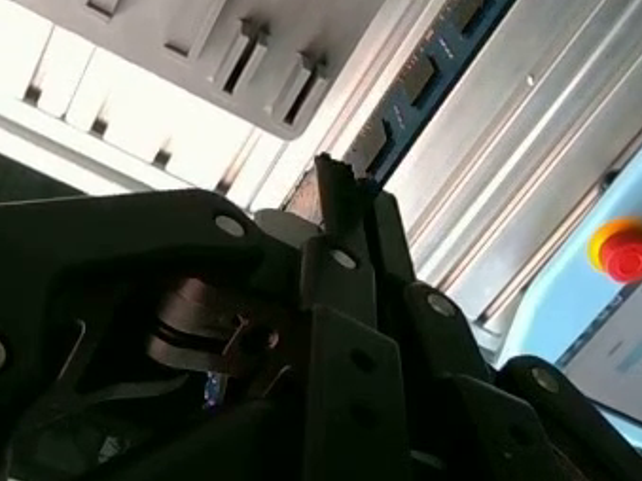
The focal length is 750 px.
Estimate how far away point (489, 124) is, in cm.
43.3
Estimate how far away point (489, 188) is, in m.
0.455
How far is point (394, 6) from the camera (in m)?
0.395
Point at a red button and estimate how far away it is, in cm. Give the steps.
Location: (625, 254)
Endpoints: (615, 233), (638, 279)
Size in the image = sqrt((638 - 615)^2 + (279 - 233)^2) = 51 px
True size: about 2.9 cm
Distance = focal length * true size / size in the image = 750 * 2.9 / 51 = 42.6 cm
